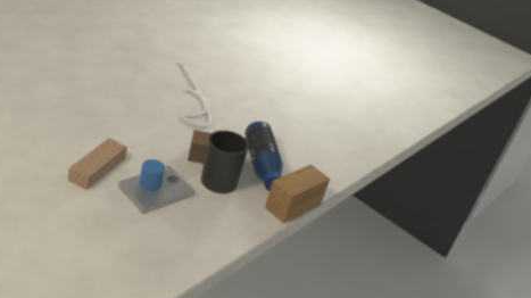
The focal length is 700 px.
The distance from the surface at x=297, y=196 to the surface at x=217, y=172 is 4.9 inches.
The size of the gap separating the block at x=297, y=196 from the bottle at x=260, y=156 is 0.3 inches.
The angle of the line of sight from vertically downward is 56 deg.
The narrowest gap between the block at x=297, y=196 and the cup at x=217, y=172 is 2.2 inches.
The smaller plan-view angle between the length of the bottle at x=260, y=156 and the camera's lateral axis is 79 deg.
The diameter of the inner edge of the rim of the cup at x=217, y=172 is 2.2 inches.
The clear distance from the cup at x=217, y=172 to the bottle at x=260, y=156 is 1.1 inches.
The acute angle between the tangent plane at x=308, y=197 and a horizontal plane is 90 deg.
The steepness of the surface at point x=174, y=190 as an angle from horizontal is 1 deg.
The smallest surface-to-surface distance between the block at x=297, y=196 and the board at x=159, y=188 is 4.4 inches.
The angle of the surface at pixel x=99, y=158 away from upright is 89 deg.
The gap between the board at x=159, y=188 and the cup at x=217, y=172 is 1.1 inches.
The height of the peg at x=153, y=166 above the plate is 1.3 inches.
